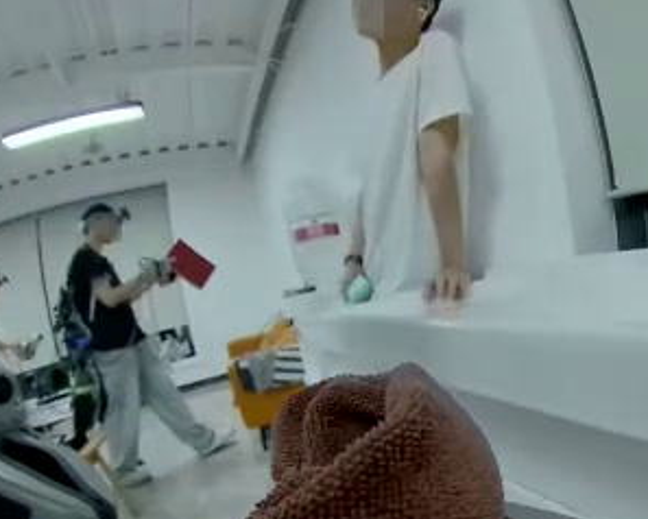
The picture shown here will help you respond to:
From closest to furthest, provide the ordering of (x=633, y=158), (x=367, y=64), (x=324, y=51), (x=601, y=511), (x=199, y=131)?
(x=601, y=511) → (x=633, y=158) → (x=367, y=64) → (x=324, y=51) → (x=199, y=131)

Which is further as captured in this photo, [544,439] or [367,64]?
[367,64]

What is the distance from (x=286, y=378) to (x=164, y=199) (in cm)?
317.2

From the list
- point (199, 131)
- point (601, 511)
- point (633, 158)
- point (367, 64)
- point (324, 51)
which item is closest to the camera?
point (601, 511)

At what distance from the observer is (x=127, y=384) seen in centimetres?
171.7

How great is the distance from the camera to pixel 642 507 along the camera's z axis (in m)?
0.102

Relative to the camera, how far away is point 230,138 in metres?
4.144

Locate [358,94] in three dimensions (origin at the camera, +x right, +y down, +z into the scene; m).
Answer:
(0.131, -0.752, 1.495)

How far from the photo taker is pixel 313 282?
1.505 metres

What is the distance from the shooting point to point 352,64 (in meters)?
1.527

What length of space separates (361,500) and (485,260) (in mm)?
842

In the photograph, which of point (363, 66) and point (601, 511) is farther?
point (363, 66)

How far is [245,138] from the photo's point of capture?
3.827m

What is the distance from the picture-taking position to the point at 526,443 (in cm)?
19.6

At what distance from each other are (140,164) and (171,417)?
10.537 feet

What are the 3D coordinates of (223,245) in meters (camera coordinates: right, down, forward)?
(-1.187, -0.185, 4.065)

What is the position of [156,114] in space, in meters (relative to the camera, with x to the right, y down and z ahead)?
(-1.723, -1.494, 3.352)

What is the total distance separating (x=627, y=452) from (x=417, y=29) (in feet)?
3.247

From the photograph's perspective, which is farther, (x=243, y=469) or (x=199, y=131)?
(x=199, y=131)

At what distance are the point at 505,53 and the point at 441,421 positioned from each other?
908mm

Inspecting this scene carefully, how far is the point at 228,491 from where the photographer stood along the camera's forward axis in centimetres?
140.6

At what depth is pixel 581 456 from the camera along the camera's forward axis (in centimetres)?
14.9

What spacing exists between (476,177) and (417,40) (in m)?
0.395
